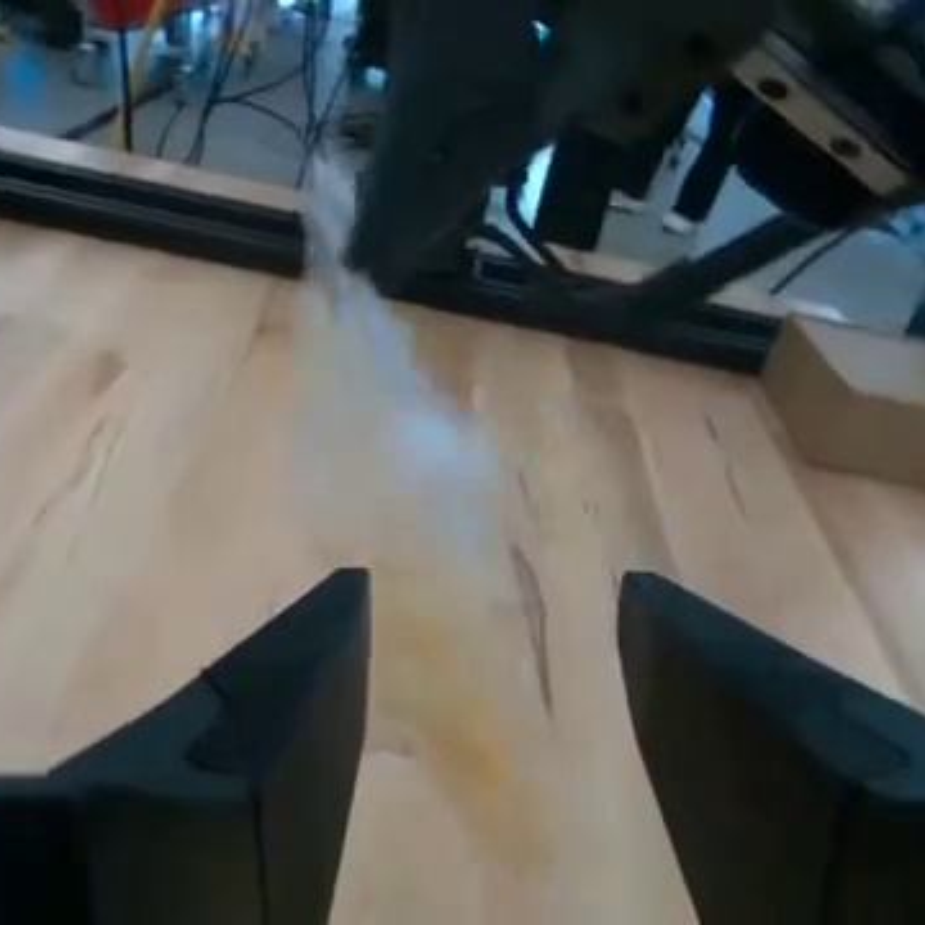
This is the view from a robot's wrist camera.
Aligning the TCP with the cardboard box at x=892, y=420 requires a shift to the right.
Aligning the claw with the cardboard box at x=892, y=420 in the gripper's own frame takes 24.9 cm right and 7.5 cm down.
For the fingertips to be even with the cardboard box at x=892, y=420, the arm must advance 34.5 cm.
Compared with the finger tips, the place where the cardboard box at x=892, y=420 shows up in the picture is higher.
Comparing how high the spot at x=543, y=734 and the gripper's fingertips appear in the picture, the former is lower.
